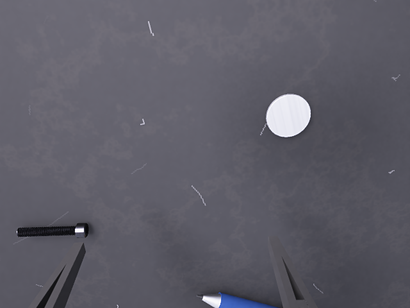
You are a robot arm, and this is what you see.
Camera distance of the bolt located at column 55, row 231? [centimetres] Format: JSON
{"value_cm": 17.6}

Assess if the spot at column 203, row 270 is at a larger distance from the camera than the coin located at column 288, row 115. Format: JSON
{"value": true}

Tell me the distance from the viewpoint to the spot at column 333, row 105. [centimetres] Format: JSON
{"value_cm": 16.0}

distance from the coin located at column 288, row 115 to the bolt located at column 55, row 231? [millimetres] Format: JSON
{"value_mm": 134}

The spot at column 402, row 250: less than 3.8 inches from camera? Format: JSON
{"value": false}

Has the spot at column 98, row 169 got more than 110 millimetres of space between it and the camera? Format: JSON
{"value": true}

